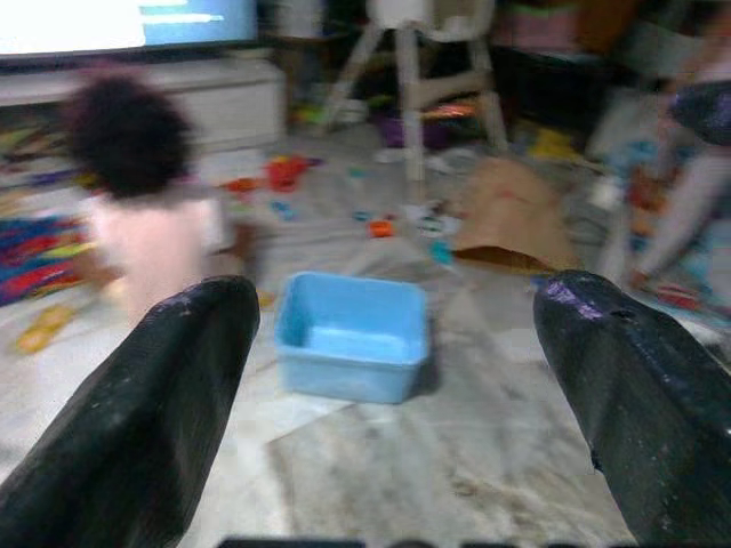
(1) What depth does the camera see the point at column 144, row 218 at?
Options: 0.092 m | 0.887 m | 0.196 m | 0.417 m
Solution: 0.887 m
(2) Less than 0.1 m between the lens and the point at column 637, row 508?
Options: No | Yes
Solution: Yes
